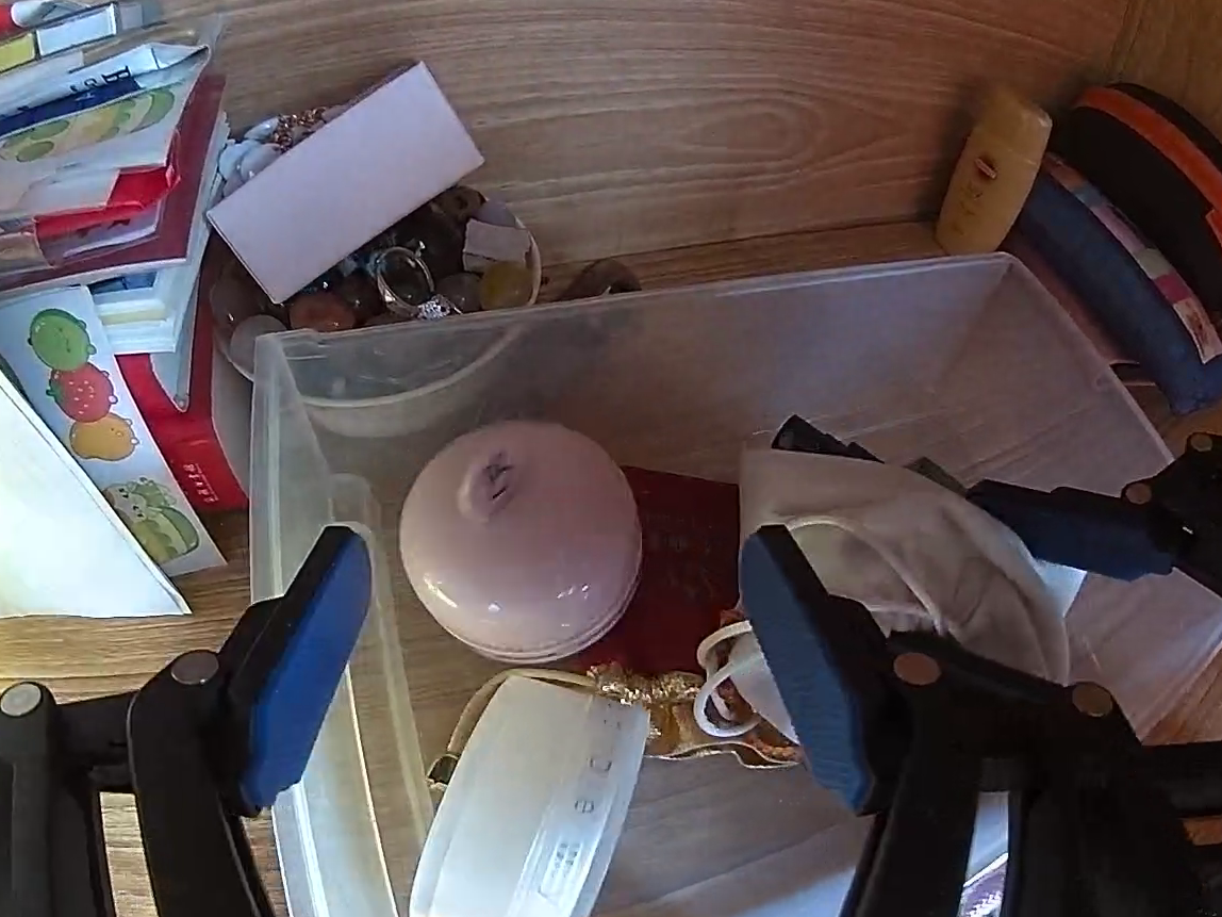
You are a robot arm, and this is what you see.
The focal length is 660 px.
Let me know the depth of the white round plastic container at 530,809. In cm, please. Roughly 9.1 cm.
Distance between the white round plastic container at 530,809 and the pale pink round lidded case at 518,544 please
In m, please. Estimated: 0.068 m.
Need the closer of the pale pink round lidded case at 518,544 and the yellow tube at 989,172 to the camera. The closer one is the pale pink round lidded case.
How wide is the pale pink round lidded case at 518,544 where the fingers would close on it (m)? Looks like 0.062 m.
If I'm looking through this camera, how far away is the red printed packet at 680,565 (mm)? Somewhere near 181 mm.
